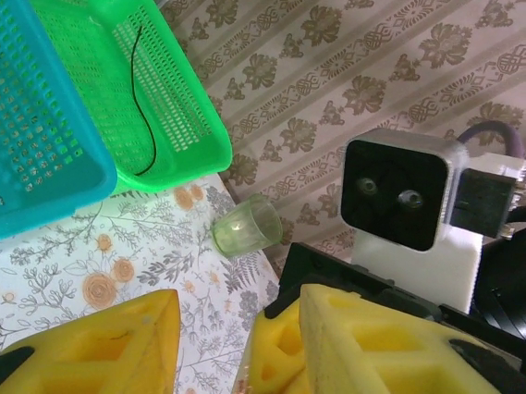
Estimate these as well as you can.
Left or right: which lateral move takes the gripper toward the floral cloth @ <136, 243>? Format: JSON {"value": "left"}
Which side of the image would the blue basket @ <21, 155> move toward on its way to the floral cloth @ <136, 243>, the left or the right? Format: JSON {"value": "right"}
Down or up in the picture: which way must the floral cloth @ <136, 243> go to end up at the blue basket @ <21, 155>? Format: JSON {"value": "up"}
